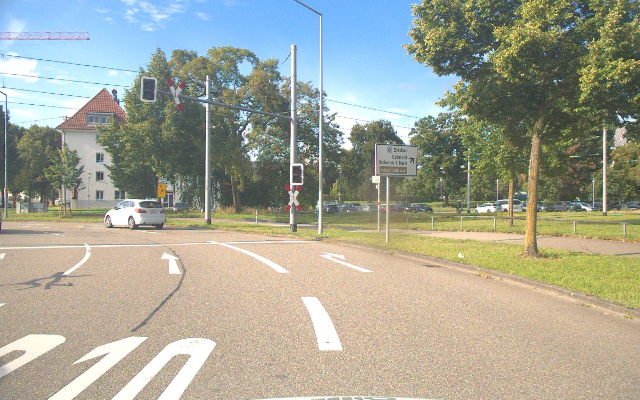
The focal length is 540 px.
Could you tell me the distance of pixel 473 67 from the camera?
14.1m

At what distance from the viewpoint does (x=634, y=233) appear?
20.7 m

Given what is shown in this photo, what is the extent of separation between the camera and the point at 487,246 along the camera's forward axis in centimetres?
1793

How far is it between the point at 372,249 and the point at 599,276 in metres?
8.24

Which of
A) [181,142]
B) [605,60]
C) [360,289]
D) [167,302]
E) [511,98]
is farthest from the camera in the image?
[181,142]

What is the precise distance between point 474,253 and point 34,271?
11100mm

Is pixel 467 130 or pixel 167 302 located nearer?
pixel 167 302

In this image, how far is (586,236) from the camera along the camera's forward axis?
68.0 feet

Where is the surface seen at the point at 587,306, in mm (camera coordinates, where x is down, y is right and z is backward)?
(1579, 3957, -8120)

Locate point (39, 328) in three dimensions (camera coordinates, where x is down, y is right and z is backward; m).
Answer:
(1.44, -3.28, -6.18)

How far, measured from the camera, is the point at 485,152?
27.4m

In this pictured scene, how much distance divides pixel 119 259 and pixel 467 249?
1029 cm

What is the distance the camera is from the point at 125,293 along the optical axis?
8.64m

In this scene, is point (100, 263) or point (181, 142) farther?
point (181, 142)

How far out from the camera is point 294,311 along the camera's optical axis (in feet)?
24.2

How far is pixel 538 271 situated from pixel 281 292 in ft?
18.3

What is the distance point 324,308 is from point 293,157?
43480 mm

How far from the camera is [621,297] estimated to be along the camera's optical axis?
8218 mm

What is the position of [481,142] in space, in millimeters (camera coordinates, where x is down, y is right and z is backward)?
(-2570, 7768, -26673)

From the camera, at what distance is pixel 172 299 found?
8.17 metres

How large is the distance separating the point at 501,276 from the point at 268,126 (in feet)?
134

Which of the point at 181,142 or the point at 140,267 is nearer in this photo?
the point at 140,267

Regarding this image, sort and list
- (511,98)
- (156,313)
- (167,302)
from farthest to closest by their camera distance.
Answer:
(511,98), (167,302), (156,313)
